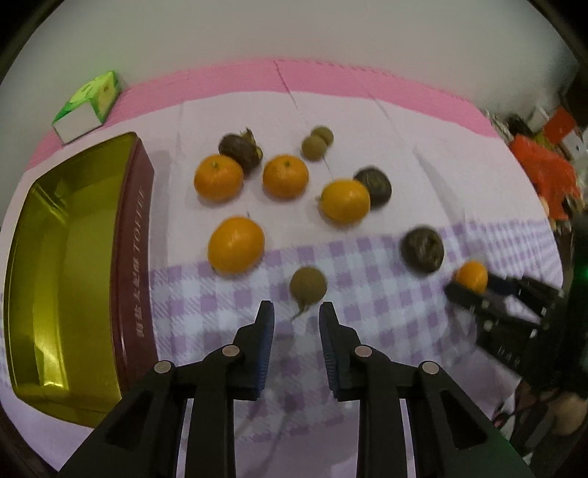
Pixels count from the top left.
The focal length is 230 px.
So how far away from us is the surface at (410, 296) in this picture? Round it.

Around 7 inches.

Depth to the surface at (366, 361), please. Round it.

Around 3 inches.

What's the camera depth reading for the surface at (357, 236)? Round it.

Around 7 inches.

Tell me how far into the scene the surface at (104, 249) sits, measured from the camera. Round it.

Around 6 inches.

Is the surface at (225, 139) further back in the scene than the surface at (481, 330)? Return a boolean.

True

